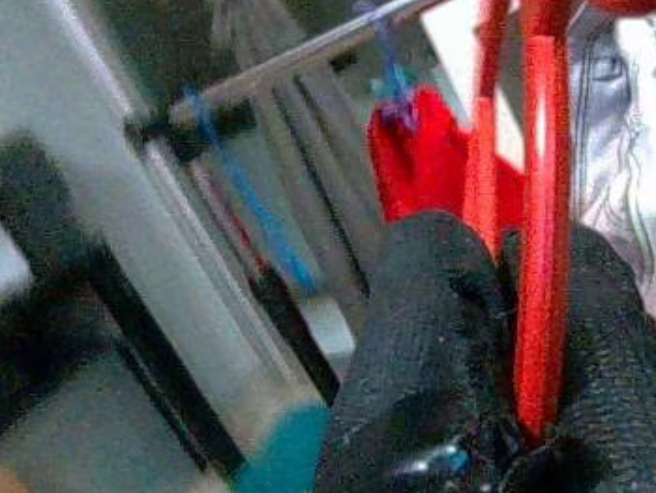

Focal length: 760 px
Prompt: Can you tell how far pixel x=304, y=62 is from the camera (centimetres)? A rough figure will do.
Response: roughly 59 cm

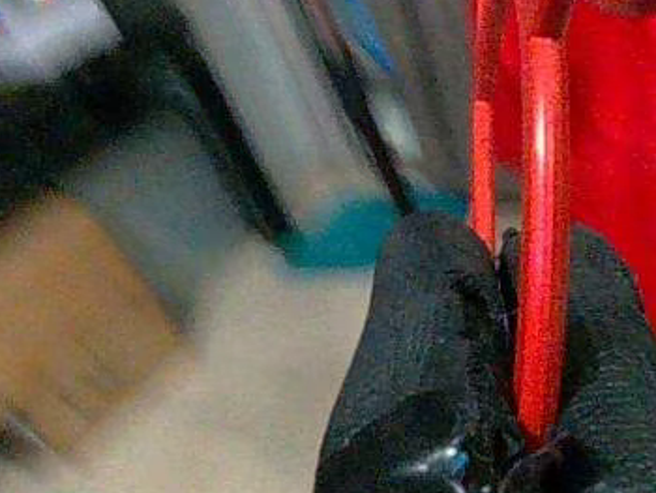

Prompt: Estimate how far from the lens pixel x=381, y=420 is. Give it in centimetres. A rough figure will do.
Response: roughly 6 cm

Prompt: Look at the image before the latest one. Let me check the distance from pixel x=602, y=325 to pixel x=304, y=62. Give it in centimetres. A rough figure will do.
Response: roughly 55 cm

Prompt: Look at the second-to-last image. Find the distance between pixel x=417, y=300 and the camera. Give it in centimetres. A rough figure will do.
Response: roughly 7 cm

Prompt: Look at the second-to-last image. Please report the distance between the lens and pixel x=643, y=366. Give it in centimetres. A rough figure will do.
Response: roughly 6 cm

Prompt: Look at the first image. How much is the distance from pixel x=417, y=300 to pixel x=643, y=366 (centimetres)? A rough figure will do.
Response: roughly 2 cm

